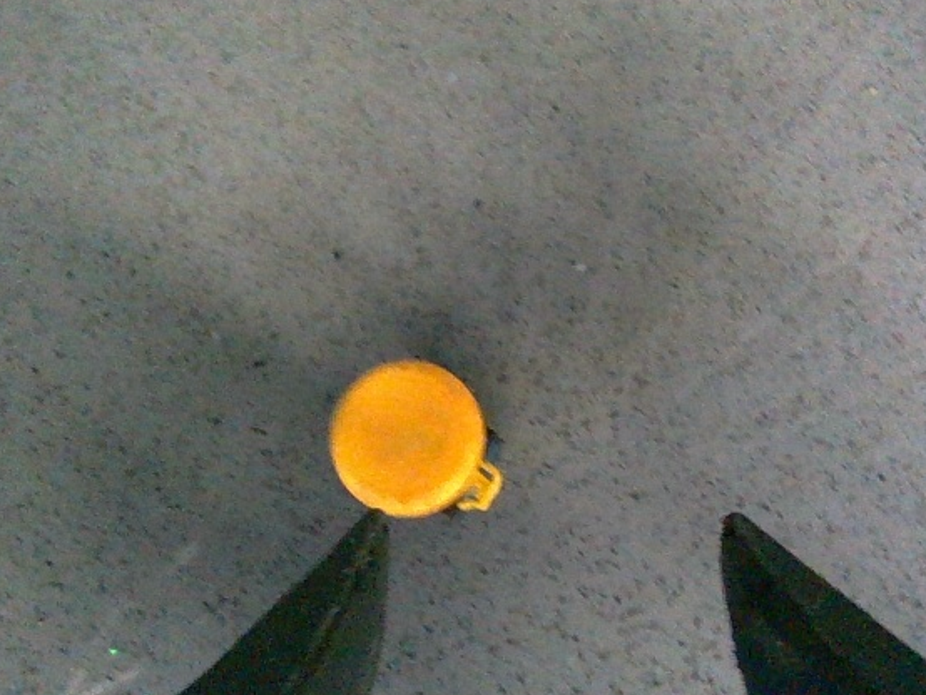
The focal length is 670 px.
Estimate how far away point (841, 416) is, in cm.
22.5
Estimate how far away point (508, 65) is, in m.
0.262
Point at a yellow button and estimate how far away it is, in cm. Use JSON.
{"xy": [407, 425], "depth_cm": 15.8}
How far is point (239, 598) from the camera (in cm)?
22.3
